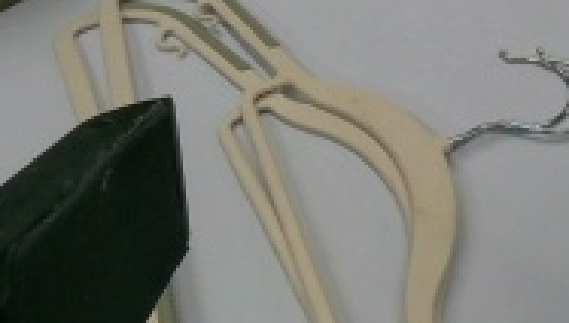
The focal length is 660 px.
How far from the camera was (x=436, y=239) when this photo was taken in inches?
9.77

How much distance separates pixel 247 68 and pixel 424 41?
91mm

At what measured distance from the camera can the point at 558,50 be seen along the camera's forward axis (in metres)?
0.30

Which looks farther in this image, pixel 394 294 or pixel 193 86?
pixel 193 86

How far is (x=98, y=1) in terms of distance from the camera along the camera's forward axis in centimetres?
42.2

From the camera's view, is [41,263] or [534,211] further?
[534,211]

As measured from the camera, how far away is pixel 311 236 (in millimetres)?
271

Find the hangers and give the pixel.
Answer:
(354, 175)

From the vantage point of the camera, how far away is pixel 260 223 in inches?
11.07

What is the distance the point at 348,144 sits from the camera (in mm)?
295

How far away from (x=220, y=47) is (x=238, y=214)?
0.373 feet

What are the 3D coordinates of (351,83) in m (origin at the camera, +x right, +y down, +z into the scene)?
(0.033, -0.038, 0.322)

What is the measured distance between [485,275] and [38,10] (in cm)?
32.2

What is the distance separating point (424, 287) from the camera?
0.776 ft

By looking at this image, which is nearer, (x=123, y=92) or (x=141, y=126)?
(x=141, y=126)

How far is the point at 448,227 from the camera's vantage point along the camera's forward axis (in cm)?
25.0

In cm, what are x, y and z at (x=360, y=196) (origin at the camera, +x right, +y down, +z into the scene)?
(3.2, 1.4, 27.6)

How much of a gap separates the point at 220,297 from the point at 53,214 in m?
0.20
